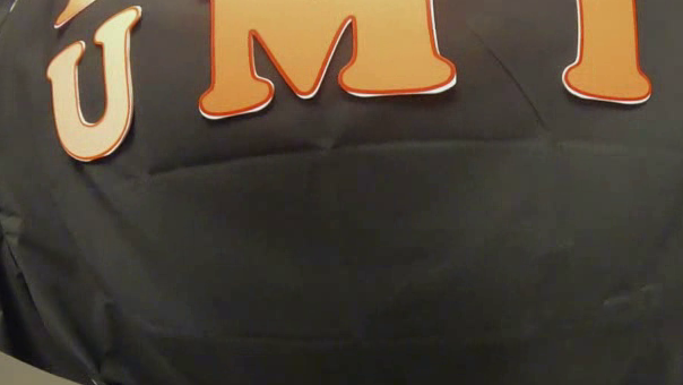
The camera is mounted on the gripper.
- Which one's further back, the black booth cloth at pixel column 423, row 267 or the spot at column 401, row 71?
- The black booth cloth at pixel column 423, row 267.
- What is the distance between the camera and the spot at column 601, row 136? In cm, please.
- 43.3 centimetres.
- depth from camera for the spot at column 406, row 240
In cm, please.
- 52.8 centimetres.
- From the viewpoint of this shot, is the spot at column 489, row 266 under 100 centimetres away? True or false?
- True.
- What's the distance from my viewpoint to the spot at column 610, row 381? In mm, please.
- 534 millimetres.
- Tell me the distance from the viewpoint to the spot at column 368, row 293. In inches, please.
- 22.2 inches.
